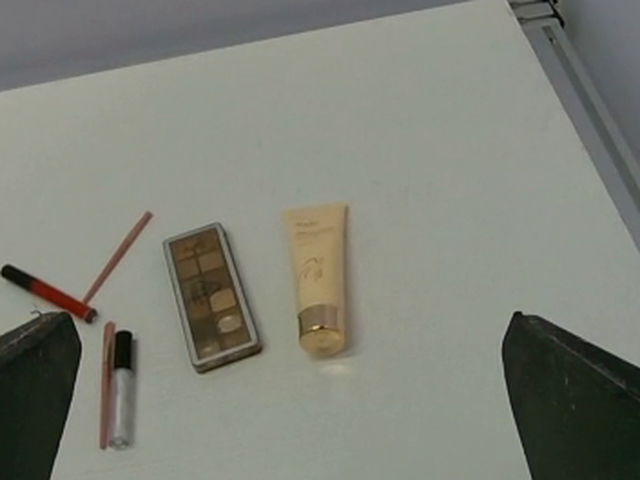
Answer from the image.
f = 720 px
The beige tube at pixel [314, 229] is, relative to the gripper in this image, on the right.
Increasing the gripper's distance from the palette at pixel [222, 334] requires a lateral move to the right.
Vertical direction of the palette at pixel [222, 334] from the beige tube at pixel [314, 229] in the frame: down
